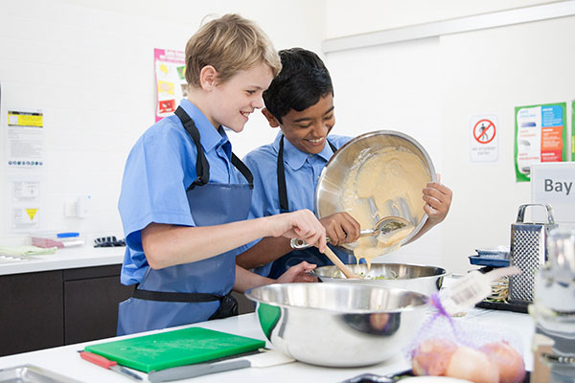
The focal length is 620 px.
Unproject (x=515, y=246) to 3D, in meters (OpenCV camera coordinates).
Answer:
(0.57, 0.14, 1.55)

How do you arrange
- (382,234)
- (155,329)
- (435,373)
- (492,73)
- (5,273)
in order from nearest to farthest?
1. (435,373)
2. (155,329)
3. (382,234)
4. (5,273)
5. (492,73)

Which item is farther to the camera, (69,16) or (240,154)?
(240,154)

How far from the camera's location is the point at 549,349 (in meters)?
0.79

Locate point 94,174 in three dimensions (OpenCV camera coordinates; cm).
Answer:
(-107, -9, 342)

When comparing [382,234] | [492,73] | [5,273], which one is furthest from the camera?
[492,73]

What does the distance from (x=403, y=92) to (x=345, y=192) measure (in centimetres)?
260

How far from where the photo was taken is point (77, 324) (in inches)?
108

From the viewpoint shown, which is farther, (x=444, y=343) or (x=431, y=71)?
(x=431, y=71)

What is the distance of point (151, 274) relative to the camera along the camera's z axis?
5.08 feet

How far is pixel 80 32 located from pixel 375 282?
2.64 meters

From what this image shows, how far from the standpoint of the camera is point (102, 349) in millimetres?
1161

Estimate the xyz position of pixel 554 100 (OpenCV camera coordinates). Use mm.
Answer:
(1602, -549, 3709)

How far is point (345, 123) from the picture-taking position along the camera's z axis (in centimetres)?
477

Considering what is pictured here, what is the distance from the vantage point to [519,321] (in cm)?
144

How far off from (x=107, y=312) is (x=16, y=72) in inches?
51.6

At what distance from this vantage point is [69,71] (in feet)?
10.9

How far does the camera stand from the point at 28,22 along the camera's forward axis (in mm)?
3158

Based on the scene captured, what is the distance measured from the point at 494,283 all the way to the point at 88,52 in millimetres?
2602

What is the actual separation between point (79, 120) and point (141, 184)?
2109 mm

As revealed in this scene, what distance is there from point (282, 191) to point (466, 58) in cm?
250

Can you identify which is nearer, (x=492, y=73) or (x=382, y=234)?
(x=382, y=234)

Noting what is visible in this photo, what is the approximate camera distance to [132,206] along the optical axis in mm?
1449
